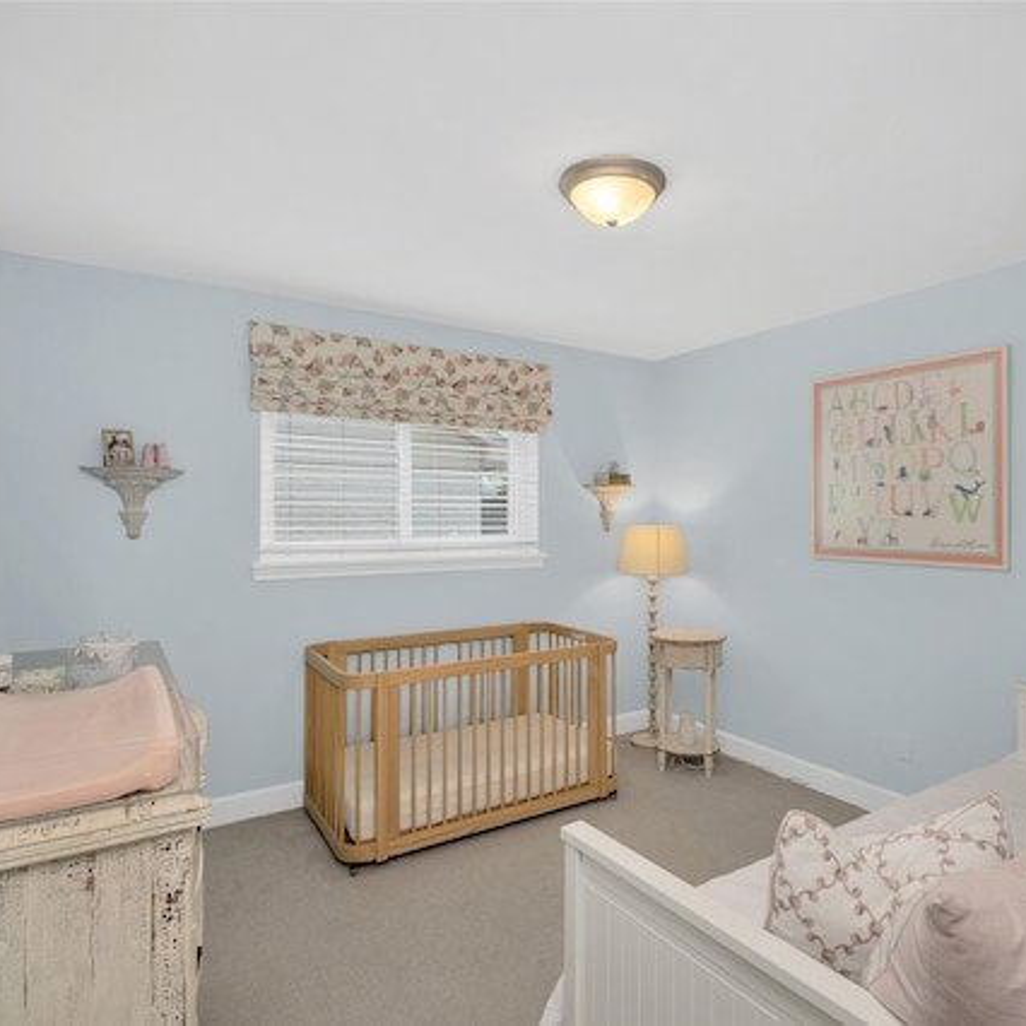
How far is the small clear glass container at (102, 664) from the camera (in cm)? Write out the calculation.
Opposite edges: (69, 660), (134, 660)
Physical span ≈ 19.2 cm
Apparent span = 134 - 69 = 65 px
Focal length ≈ 700 px
Depth = focal length × physical span / apparent span = 700 × 19.2 / 65 = 206.8 cm
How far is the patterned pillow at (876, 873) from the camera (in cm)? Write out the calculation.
Opposite edges: (770, 858), (1011, 858)
Physical span ≈ 37.0 cm
Apparent span = 1011 - 770 = 241 px
Depth = focal length × physical span / apparent span = 700 × 37.0 / 241 = 107.5 cm
